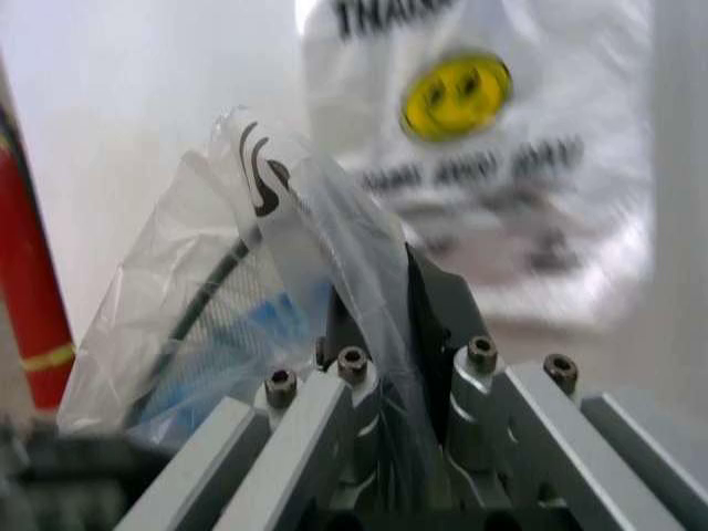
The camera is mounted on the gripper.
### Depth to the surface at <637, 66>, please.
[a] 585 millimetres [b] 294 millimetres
[b]

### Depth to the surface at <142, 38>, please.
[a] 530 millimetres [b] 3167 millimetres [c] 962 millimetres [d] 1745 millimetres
[a]

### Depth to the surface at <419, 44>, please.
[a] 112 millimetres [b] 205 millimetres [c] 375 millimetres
[c]

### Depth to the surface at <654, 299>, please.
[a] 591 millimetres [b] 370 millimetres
[b]

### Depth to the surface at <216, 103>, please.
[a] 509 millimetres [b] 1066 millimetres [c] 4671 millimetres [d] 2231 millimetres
[a]

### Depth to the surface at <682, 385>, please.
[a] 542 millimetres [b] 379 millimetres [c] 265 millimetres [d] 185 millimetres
[b]

